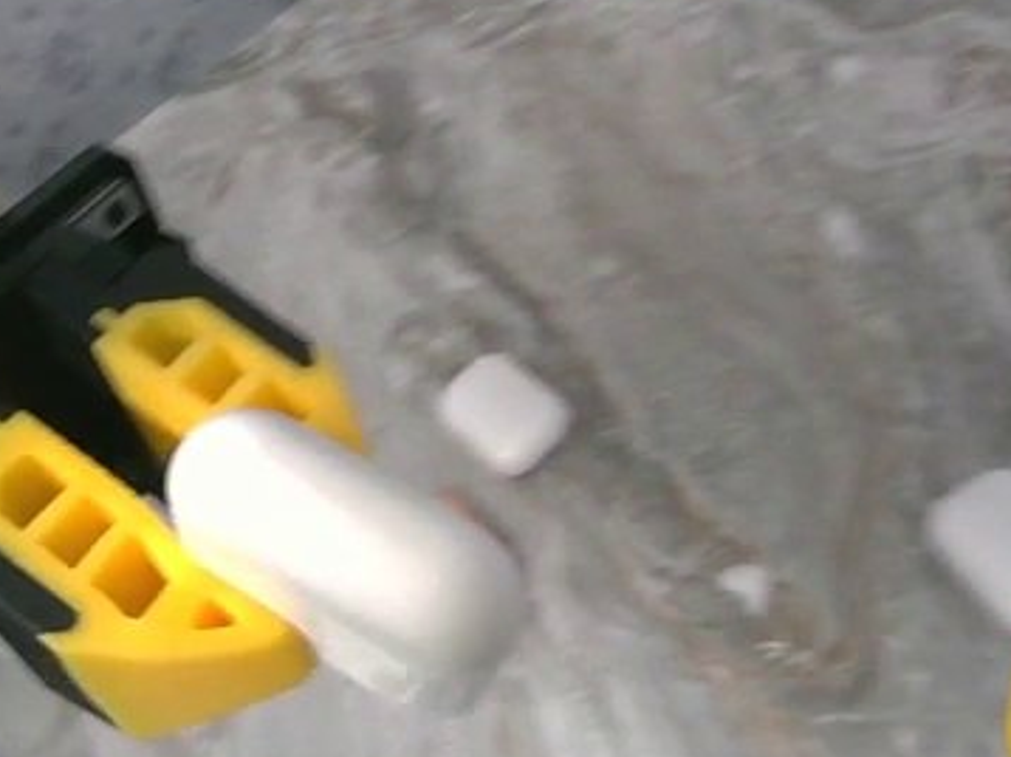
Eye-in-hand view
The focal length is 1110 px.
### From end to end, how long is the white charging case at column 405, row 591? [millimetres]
About 60 millimetres

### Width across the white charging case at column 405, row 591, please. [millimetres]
About 26 millimetres

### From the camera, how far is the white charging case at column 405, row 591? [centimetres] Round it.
About 16 centimetres

